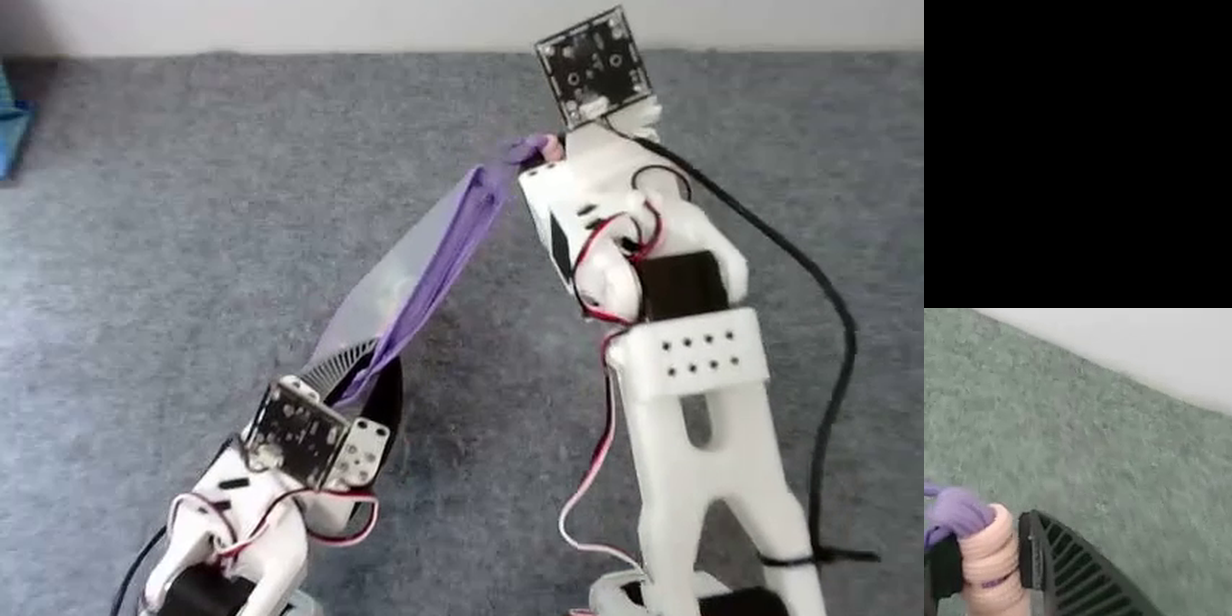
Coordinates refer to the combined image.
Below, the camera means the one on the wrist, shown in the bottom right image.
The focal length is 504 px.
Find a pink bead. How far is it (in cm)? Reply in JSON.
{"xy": [990, 570], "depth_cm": 12.1}
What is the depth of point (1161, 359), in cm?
41.4
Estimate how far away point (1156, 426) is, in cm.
40.7
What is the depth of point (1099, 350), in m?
0.42
